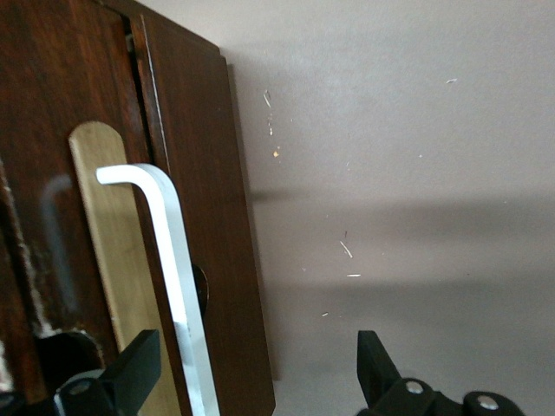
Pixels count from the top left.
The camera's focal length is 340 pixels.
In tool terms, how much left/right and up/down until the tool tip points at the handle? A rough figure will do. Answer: Left by 4 centimetres and up by 8 centimetres
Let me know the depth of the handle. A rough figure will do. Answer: 14 centimetres
